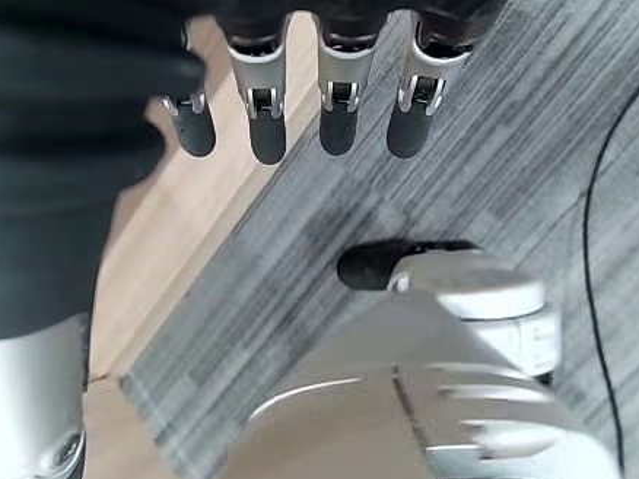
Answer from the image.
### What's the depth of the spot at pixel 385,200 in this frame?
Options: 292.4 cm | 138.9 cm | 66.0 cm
66.0 cm

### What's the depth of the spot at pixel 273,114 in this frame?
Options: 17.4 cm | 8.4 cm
17.4 cm

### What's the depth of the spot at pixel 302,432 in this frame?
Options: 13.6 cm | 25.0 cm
13.6 cm

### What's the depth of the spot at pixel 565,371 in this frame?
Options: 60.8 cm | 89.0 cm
60.8 cm

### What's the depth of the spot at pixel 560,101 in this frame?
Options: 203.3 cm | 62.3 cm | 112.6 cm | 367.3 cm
62.3 cm

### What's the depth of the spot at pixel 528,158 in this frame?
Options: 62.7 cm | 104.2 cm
62.7 cm

